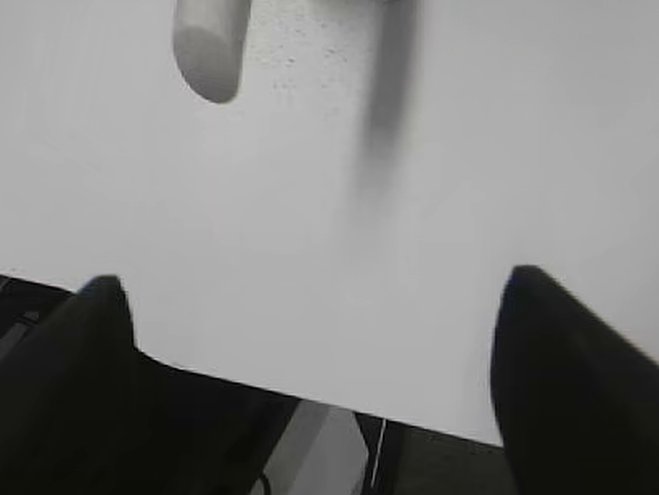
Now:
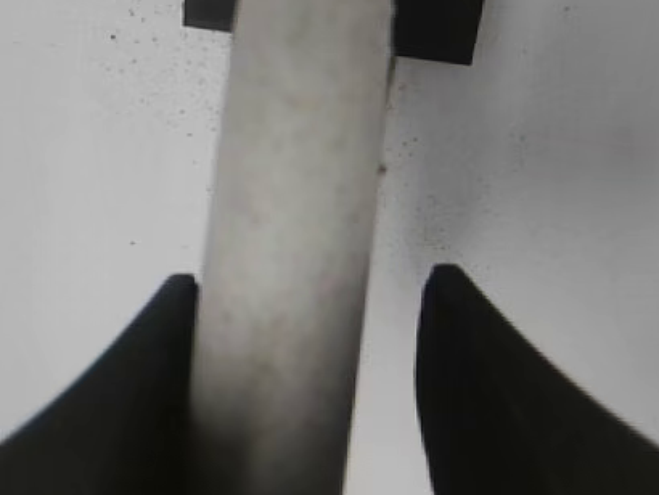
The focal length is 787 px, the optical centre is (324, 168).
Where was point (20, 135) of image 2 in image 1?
[126, 43]
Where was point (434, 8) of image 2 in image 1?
out of view
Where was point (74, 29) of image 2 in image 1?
out of view
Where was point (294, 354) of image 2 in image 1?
out of view
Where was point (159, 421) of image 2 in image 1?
on the gripper
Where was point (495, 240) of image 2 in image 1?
[425, 122]
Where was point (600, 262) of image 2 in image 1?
[497, 141]
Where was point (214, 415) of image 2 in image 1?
moved
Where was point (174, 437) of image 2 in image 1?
on the gripper
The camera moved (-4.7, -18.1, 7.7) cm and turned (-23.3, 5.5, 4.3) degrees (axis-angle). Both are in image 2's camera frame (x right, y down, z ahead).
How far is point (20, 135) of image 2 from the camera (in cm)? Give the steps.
In image 1: (126, 43)
Lens distortion: small
With the camera's turn undone = (126, 43) rotated by (23.3, -5.5, -4.3) degrees = (-23, -318)
Shift in y = -318 - 135 = -453 px
Pixels from centre = -318 - 168 = -486 px
Depth = (focal length · move down - pixels from centre · move ahead) / shift = (787 · (-18.1) - (-486) · 7.7) / (-453) = (-14244.7 - (-3742.2)) / (-453) = -10502.5 / (-453) = 23.2 cm
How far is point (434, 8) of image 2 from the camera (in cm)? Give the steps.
In image 1: out of view, so can't triangulate
Depth by eye ≈ 20.8 cm
